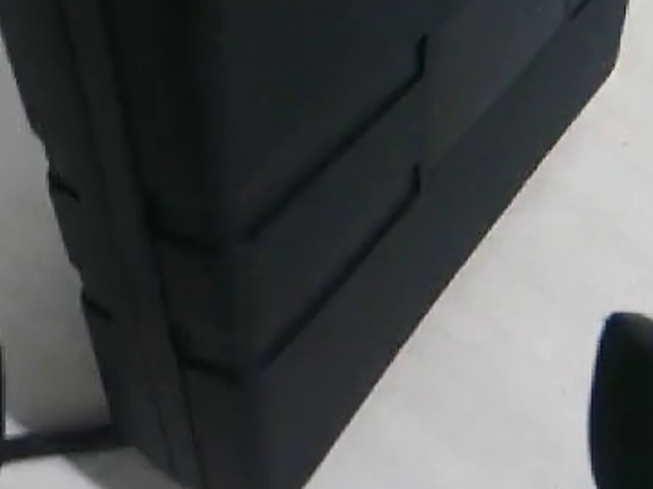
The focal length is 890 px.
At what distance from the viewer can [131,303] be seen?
0.190 meters

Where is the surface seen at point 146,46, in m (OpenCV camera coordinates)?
(-0.028, -0.031, 0.137)

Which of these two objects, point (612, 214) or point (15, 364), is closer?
point (15, 364)

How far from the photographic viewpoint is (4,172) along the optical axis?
0.949 ft

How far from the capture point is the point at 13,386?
0.262m

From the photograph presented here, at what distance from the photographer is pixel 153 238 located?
170 millimetres

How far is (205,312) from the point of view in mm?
178

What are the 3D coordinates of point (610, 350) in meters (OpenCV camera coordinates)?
(0.035, 0.013, 0.117)

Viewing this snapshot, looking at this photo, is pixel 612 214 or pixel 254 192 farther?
pixel 612 214

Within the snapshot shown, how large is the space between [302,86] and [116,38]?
37mm

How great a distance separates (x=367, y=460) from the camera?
302mm

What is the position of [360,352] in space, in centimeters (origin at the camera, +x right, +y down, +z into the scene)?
(0.8, 2.7, 23.1)

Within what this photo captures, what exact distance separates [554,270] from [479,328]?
5.1 centimetres

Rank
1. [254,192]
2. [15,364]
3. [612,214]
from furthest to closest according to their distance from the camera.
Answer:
[612,214]
[15,364]
[254,192]

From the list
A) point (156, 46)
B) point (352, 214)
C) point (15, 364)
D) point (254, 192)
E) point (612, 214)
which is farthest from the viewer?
point (612, 214)

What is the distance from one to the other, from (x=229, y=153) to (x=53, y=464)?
0.146 metres

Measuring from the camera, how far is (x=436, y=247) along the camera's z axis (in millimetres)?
254

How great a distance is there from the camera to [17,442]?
256mm

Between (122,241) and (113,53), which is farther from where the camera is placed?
(122,241)

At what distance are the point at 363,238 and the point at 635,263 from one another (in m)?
0.229

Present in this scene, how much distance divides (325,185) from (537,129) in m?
0.141

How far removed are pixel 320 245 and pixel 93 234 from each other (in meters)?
0.047

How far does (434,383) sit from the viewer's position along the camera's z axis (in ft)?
1.075
